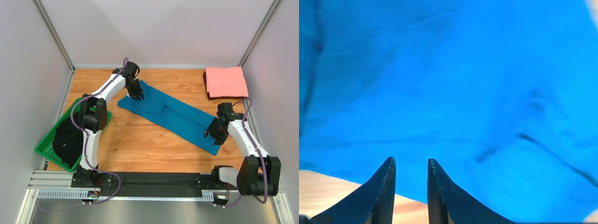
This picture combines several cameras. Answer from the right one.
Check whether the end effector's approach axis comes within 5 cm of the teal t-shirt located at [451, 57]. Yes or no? Yes.
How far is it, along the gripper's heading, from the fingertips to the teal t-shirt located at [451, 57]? That'd be 0.083 m.
